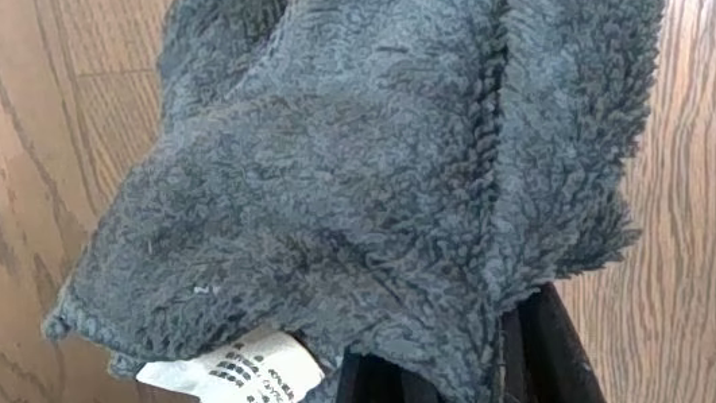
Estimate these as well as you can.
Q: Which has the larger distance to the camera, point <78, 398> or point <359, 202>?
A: point <78, 398>
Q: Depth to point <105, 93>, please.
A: 43.0 cm
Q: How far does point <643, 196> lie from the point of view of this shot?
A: 42.3 cm
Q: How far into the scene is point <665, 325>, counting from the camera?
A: 44.1 cm
